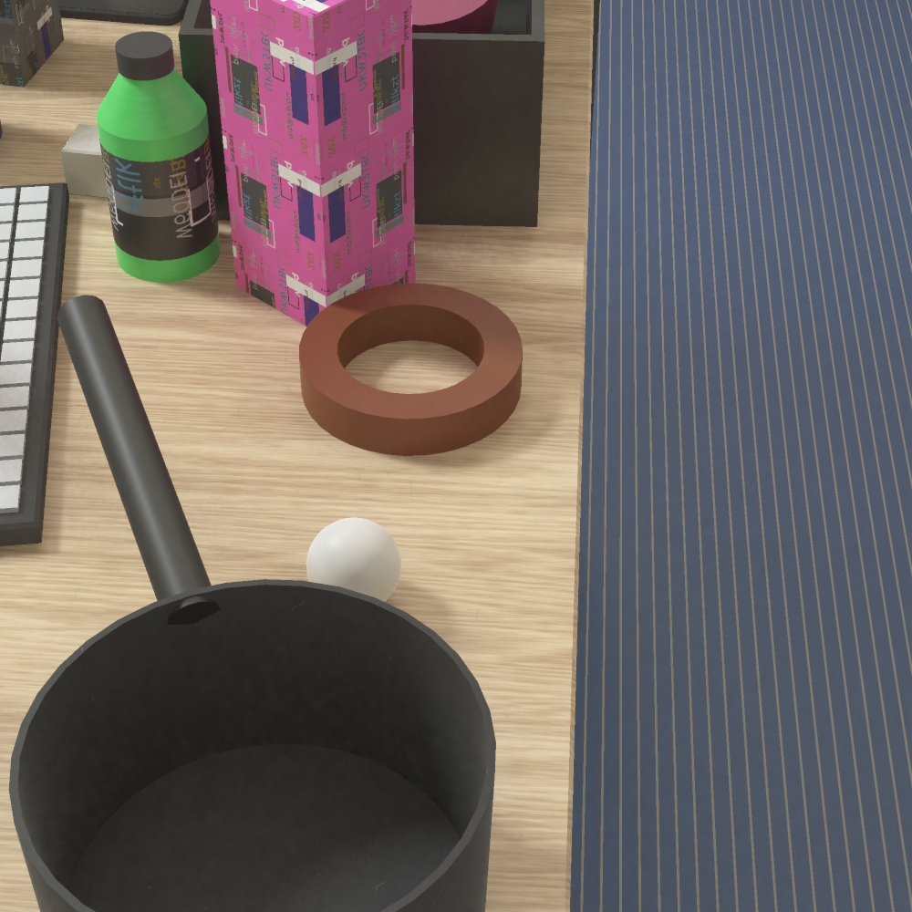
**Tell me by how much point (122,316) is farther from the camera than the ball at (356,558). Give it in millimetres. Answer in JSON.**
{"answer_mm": 199}

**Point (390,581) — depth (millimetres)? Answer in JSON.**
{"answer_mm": 795}

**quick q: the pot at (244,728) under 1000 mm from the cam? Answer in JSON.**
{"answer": true}

